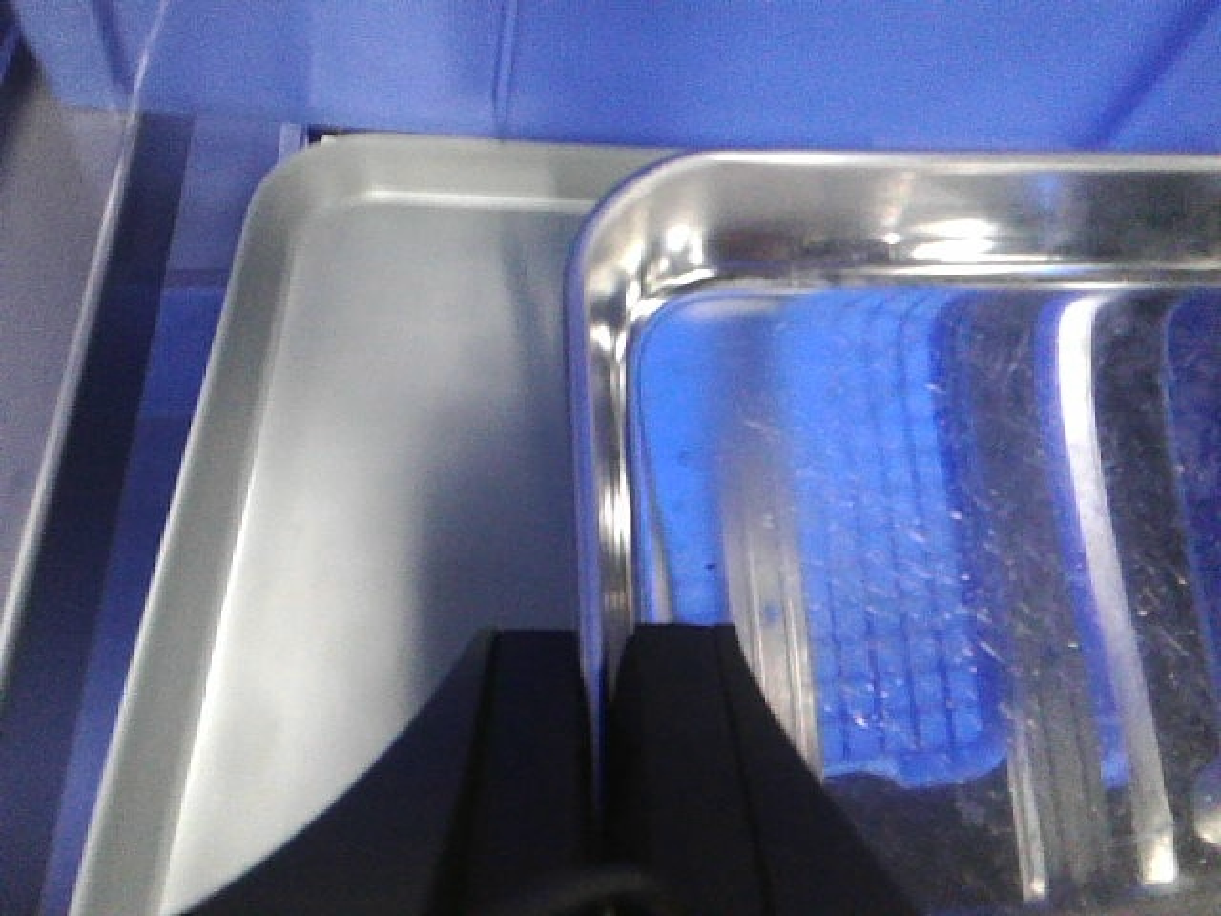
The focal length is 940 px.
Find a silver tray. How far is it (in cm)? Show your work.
Location: (897, 418)
Edge pixels: (894, 155), (894, 869)
Size in the image = 869 - 155 = 714 px
Physical size ~ 15.2 cm
Distance from the camera = focal length * physical size / size in the image = 940 * 15.2 / 714 = 20.0 cm
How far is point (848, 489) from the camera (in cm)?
20.6
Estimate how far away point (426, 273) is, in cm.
24.9
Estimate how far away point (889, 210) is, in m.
0.229
